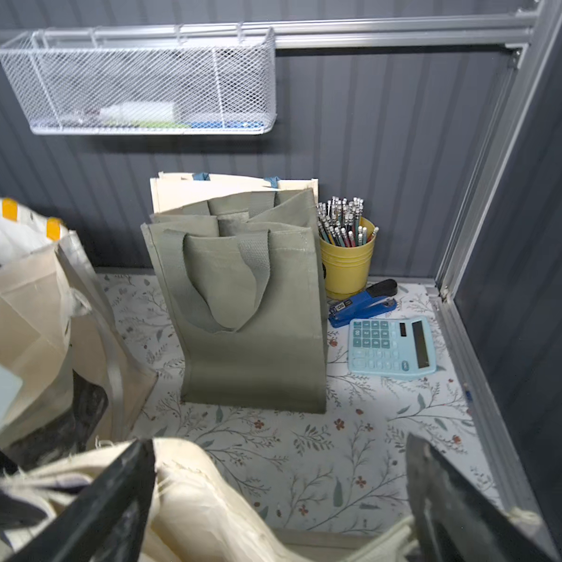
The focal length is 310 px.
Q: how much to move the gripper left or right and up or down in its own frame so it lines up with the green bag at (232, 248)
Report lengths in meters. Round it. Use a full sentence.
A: The in-plane displacement from the gripper axis to the green bag at (232, 248) amounts to 0.07 meters to the left and 0.06 meters down.
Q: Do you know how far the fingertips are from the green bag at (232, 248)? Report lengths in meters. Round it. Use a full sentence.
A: From the end effector fingertips to the green bag at (232, 248) it is 0.32 meters.
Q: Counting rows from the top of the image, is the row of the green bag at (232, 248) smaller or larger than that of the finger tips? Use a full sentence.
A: The row number is smaller for the green bag at (232, 248).
